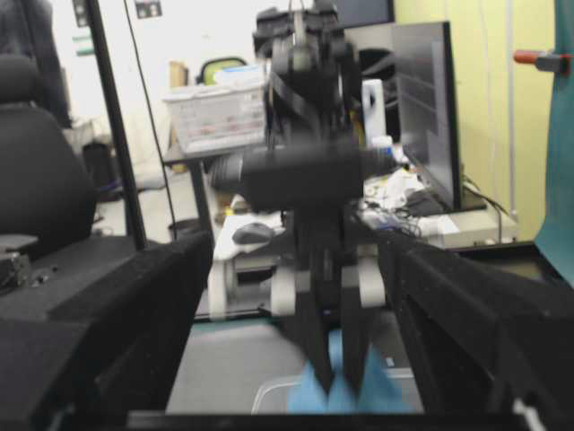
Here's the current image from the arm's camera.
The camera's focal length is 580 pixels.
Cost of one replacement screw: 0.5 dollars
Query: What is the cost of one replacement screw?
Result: 0.5 dollars
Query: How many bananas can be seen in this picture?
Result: There are no bananas in this picture.
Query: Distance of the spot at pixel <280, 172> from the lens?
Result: Roughly 338 millimeters
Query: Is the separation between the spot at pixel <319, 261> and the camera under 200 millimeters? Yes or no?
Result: No
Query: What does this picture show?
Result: It shows a cluttered indoor workspace with dark robotic parts in front, a light blue item below them, a black chair on the left and a monitor on the right.
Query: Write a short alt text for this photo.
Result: A blurry dark robot arm reaches down near a light blue item in a cluttered workspace.
